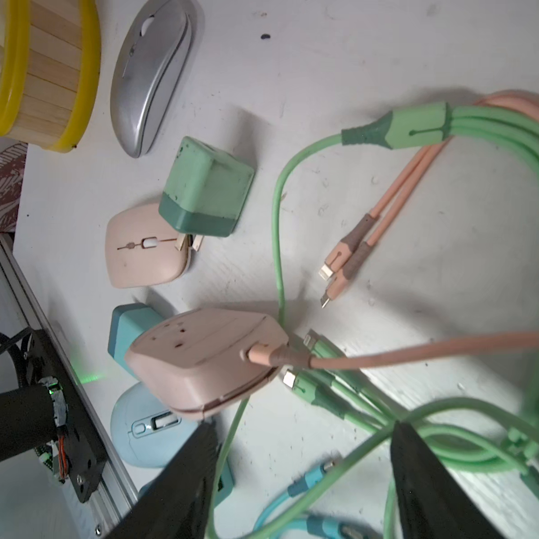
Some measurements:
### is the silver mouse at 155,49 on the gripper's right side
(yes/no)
No

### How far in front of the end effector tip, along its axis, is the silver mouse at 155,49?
About 18.7 cm

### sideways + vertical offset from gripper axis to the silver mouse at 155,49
10.5 cm left and 12.0 cm up

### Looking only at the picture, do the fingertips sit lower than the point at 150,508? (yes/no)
No

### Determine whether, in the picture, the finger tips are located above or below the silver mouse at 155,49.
Below

